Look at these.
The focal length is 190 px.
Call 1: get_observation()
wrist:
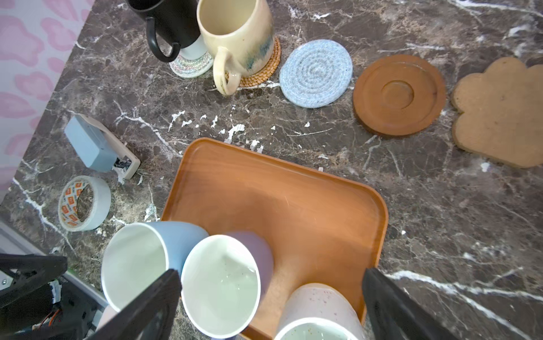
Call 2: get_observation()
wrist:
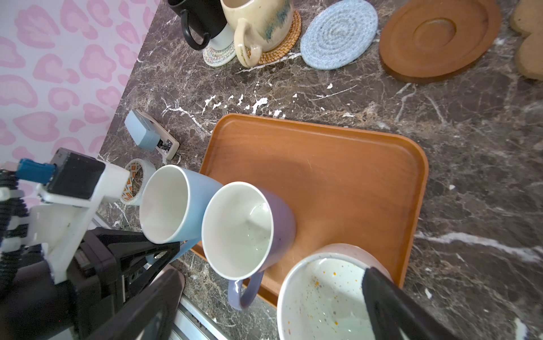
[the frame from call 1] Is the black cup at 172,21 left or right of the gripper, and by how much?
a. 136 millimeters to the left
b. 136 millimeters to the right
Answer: a
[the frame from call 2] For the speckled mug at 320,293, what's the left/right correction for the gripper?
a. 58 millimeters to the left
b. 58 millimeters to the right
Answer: b
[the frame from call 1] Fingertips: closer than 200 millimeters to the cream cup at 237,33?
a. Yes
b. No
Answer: b
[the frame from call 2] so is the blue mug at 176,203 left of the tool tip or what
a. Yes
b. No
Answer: a
